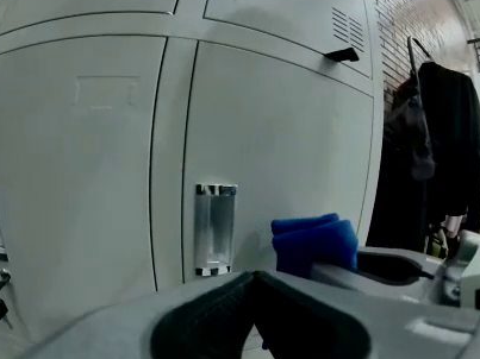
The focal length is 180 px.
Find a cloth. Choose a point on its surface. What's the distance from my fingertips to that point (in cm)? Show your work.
Where the fingertips would meet: pixel (267, 271), depth ≈ 11.0 cm
Cloth: pixel (315, 240), depth ≈ 15.1 cm
Ahead = object depth - fingertip depth = 15.1 - 11.0 = 4.1 cm
Right of the fingertips ≈ 4.5 cm
Down from the fingertips ≈ -0.7 cm
Total distance = √(ahead² + right² + down²) = √(4.1² + 4.5² + (-0.7)²) = 6.1 cm
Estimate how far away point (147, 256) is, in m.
0.169
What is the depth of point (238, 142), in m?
0.182
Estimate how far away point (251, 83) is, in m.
0.175
